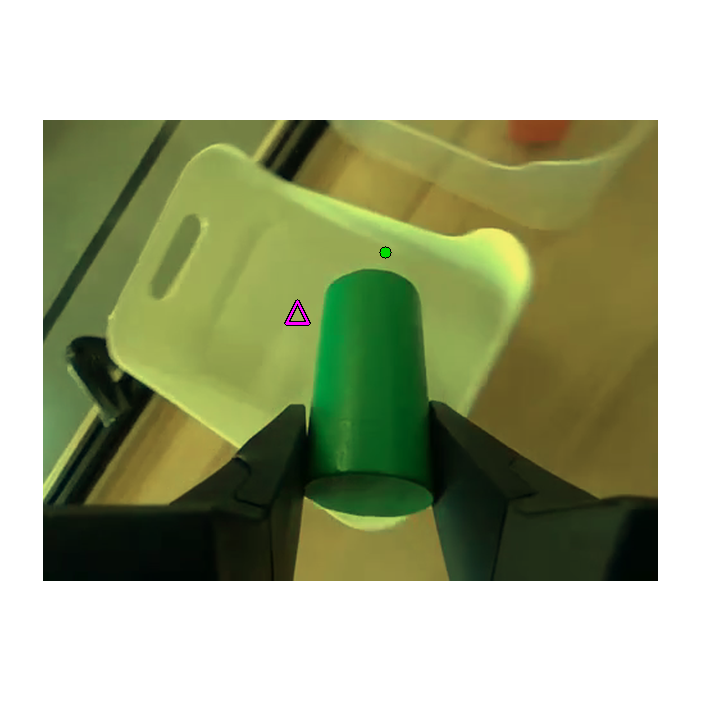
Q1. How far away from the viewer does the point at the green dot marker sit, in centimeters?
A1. roughly 26.5cm

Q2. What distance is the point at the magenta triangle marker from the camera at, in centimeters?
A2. roughly 28.5cm

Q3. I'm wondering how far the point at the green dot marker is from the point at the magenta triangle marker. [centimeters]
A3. roughly 7.2cm

